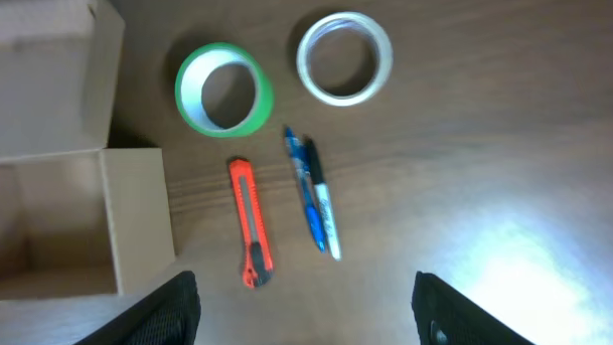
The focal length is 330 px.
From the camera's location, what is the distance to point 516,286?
0.366m

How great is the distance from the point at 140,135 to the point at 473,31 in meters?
0.391

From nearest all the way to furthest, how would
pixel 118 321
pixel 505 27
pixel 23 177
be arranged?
pixel 118 321 < pixel 505 27 < pixel 23 177

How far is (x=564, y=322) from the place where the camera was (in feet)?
1.201

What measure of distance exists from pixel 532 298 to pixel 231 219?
355mm

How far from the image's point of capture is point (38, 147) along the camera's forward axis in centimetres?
29.1

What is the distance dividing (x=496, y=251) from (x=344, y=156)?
7.94 inches

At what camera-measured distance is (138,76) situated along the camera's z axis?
37.6 cm

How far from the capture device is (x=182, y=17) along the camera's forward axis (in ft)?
1.201

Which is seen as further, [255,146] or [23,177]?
[23,177]

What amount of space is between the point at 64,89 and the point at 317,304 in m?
0.345

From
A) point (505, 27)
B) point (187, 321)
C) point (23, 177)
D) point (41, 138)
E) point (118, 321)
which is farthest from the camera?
point (23, 177)

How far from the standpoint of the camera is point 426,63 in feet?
1.151

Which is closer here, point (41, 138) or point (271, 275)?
point (41, 138)

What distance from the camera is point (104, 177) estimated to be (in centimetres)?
28.7

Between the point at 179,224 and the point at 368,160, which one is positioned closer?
the point at 368,160

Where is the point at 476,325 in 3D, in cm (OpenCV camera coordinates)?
(3.3, 3.0, 6.4)

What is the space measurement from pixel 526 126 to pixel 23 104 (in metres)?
0.509

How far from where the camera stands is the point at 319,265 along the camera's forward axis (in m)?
0.380

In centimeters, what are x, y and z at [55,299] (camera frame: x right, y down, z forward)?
(-22.9, 11.6, 29.9)

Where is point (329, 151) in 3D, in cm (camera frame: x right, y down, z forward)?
(2.6, -2.4, 36.7)

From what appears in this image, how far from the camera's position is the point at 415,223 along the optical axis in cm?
36.8
